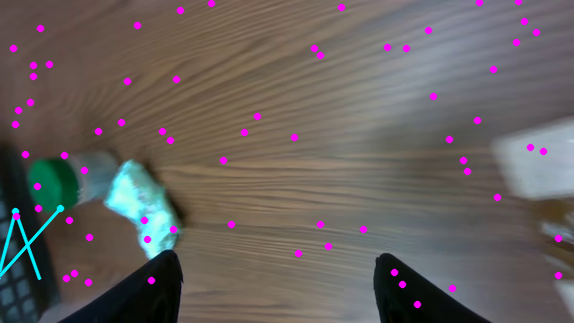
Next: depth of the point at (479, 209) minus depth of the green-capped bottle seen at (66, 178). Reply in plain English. Estimated -121 mm.
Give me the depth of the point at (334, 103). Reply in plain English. The point at (334, 103) sits about 259 mm away.
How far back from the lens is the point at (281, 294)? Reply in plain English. Maybe 325 mm.
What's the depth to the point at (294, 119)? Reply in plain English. Around 280 mm.
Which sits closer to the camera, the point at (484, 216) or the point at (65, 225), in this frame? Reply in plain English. The point at (484, 216).
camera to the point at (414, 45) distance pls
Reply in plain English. 224 mm from the camera.
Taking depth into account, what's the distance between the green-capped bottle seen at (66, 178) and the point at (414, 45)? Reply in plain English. ~396 mm
